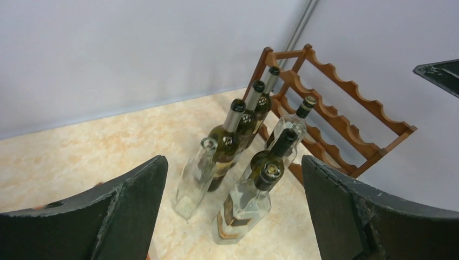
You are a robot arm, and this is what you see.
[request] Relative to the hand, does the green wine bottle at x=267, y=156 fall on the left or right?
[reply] right
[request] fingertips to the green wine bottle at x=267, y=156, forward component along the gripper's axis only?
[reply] Looks like 18.7 cm.
